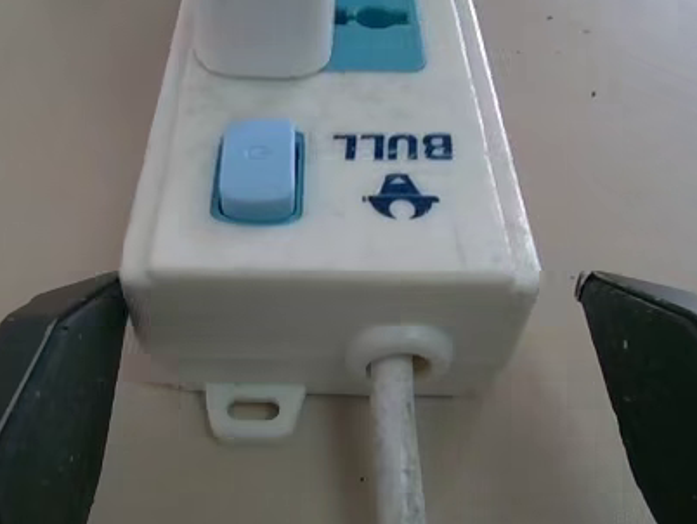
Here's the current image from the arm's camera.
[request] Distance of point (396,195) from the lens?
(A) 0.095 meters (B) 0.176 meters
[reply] (A)
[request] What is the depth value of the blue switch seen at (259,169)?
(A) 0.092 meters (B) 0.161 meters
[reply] (A)
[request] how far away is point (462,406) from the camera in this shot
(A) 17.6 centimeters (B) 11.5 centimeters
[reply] (B)
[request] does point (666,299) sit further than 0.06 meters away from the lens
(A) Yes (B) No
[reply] (A)
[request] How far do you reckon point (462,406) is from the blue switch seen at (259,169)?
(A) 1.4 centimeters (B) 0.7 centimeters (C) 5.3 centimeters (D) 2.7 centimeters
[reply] (C)
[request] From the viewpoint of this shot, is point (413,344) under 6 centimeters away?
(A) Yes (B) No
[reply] (B)
